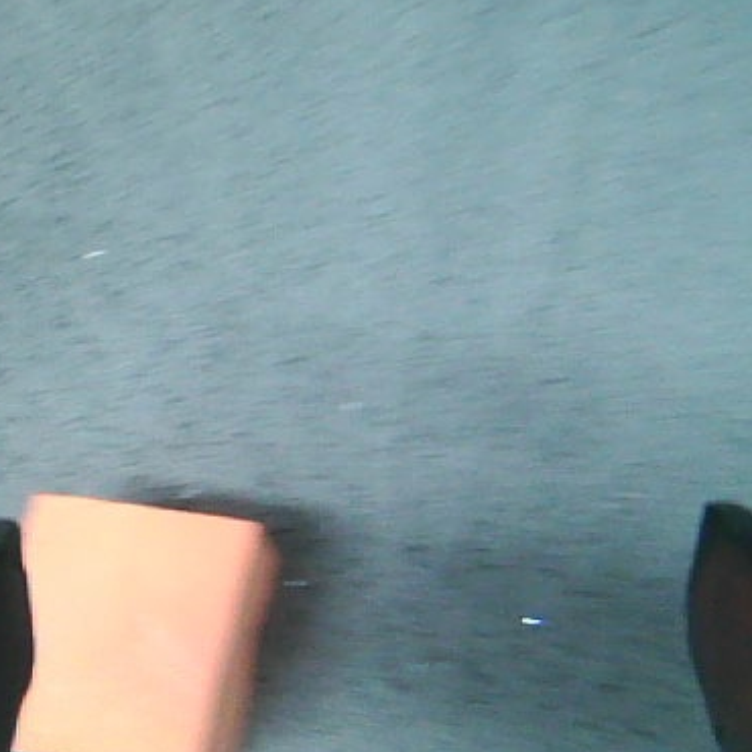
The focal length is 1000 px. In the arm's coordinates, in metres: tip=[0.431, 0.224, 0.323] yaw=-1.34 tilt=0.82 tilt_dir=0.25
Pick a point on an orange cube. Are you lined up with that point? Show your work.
Orange cube: at (149, 596)
Spot straight below the gripper: (400, 725)
Offset right in the picture ≈ -0.061 m
Offset up in the picture ≈ 0.027 m
Picture right, in the arm's axes = (cos(yaw), sin(yaw)) = (cos(-1.34), sin(-1.34)) = (0.229, -0.973)
Picture up, in the arm's axes = (-sin(yaw), cos(yaw)) = (0.973, 0.229)
Move = offset right × picture right + offset up × picture up = -0.061 × (0.229, -0.973) + 0.027 × (0.973, 0.229) = (0.012, 0.066) m
Goal = tip + move = (0.431, 0.224) + (0.012, 0.066) = (0.443, 0.290) m
Distance to move = √(0.012² + 0.066²) = 0.067 m
Lined up (within 0.02 m)? 0.067 ≥ 0.02, so no
